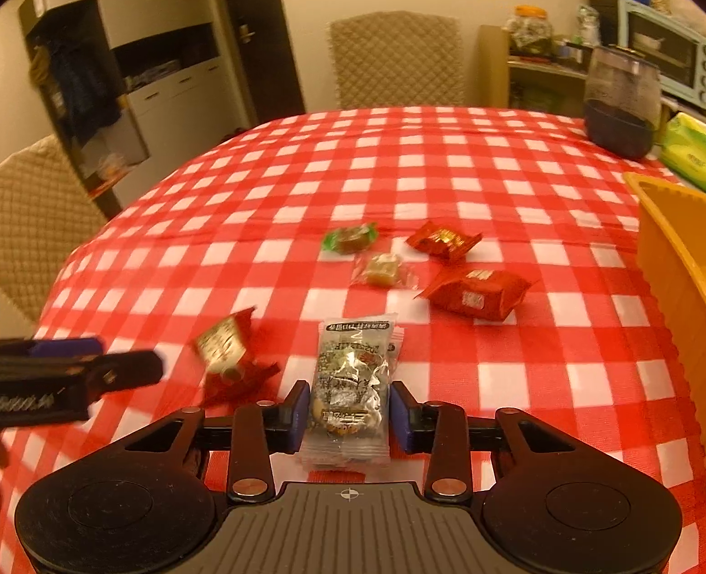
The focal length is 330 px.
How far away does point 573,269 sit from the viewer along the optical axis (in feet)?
0.700

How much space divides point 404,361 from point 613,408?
127 millimetres

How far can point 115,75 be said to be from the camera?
1402 millimetres

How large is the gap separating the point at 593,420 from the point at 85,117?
239.8 cm

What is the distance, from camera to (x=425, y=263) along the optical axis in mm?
238

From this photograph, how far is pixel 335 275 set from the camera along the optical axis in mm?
242

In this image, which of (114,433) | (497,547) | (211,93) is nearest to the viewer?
(497,547)

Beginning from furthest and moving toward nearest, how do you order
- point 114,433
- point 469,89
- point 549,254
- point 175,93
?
point 175,93
point 469,89
point 549,254
point 114,433

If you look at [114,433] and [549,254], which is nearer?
[114,433]

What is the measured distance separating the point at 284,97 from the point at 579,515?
326.6 cm

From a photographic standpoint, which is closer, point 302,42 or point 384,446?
point 384,446

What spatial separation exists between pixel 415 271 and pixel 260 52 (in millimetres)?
3147

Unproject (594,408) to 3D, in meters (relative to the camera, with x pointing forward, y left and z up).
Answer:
(0.141, -0.131, -0.063)

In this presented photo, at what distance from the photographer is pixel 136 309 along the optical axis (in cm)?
25.2

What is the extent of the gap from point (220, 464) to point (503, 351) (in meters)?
0.165

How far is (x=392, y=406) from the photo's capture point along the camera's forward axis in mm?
121

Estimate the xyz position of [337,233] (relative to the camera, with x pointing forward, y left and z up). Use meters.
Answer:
(0.255, 0.012, 0.040)

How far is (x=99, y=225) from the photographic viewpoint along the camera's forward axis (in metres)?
0.777

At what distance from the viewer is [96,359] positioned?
119 millimetres

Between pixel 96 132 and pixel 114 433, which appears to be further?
pixel 96 132

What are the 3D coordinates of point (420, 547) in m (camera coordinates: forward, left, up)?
(0.040, -0.011, -0.040)

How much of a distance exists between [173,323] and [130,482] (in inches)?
8.13

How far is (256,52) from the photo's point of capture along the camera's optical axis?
242.3cm
